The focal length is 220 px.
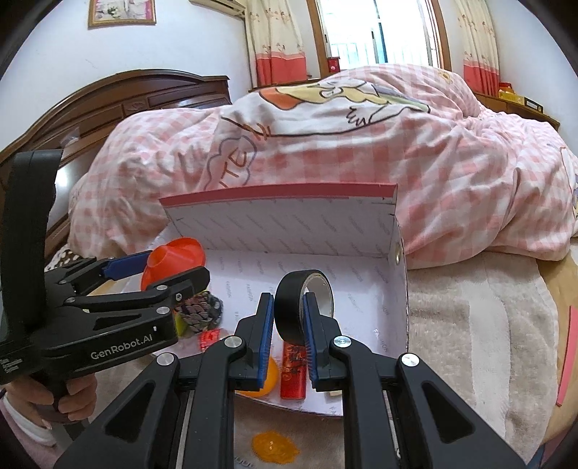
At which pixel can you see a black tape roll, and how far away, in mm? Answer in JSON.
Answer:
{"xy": [298, 305], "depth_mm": 111}

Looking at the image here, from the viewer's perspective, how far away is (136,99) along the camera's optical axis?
84.4cm

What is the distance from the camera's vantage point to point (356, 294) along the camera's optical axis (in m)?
0.201

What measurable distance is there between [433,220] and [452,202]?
0.094 feet

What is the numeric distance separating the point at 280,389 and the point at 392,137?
253 mm

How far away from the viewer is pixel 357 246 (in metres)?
0.225

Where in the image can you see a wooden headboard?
(108, 105)

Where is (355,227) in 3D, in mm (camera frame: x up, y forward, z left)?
(15, 206, -64)

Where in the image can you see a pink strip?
[569, 353]

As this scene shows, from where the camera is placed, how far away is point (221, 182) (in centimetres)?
28.7

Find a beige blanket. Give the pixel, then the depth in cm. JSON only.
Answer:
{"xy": [469, 324], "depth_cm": 15.1}

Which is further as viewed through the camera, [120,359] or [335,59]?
[335,59]

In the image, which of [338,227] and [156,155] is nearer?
[338,227]

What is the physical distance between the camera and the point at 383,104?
0.219m

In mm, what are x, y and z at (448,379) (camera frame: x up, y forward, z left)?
(-113, 122, -133)

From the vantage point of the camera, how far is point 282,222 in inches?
9.05

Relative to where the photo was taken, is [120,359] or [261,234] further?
[261,234]

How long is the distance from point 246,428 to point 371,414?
0.143m

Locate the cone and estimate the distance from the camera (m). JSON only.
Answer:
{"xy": [177, 257], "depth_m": 0.159}

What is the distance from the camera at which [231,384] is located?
62mm

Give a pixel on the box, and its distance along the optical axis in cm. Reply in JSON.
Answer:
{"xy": [285, 220], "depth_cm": 22.6}

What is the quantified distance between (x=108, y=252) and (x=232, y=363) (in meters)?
0.393

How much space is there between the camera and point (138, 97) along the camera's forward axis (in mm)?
859
